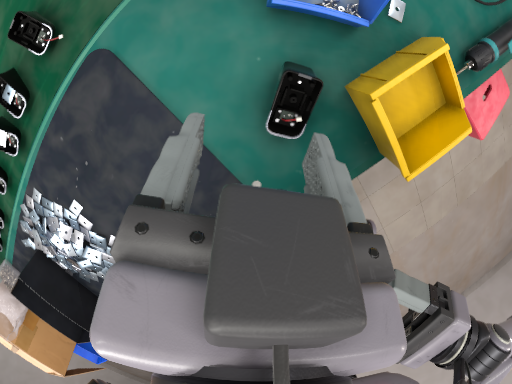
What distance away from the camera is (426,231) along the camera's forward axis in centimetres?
137.3

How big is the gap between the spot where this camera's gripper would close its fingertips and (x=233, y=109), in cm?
9.8

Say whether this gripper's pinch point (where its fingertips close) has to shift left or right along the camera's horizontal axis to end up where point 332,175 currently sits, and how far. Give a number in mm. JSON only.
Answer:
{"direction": "right", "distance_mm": 39}

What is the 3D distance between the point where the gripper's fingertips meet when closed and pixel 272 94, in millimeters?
99

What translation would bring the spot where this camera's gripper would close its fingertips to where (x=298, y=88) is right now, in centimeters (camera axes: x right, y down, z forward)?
(3.9, -6.1, 4.9)

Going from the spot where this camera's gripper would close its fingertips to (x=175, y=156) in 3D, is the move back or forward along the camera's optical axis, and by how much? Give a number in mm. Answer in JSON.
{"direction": "back", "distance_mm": 48}

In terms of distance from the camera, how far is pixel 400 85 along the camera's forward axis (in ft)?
0.71

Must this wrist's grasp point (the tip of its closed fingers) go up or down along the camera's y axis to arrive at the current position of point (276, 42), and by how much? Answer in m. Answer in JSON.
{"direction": "up", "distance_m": 0.112}

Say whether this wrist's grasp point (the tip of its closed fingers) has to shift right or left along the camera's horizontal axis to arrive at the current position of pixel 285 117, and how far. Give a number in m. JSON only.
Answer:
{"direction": "right", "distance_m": 0.029}

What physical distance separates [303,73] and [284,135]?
68mm

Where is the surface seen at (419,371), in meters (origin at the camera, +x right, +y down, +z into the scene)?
(1.926, 2.115, 1.745)

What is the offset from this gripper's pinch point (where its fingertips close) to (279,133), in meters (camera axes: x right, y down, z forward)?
(0.023, -0.024, 0.080)

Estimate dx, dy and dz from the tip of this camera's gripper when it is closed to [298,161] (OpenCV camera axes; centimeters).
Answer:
(4.8, 0.0, 11.3)

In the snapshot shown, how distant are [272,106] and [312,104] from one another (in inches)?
1.48

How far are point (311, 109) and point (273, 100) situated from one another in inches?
1.44

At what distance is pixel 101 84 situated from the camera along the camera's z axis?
0.21 meters

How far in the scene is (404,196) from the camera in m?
1.21

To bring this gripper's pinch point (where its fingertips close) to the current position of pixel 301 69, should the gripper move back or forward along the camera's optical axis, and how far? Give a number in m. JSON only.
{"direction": "forward", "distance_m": 0.045}

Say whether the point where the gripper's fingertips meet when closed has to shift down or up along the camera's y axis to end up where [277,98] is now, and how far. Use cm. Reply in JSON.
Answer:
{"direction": "up", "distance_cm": 5.2}

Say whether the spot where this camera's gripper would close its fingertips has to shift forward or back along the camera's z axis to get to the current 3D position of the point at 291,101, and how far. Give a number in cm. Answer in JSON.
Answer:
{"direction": "forward", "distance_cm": 5.8}
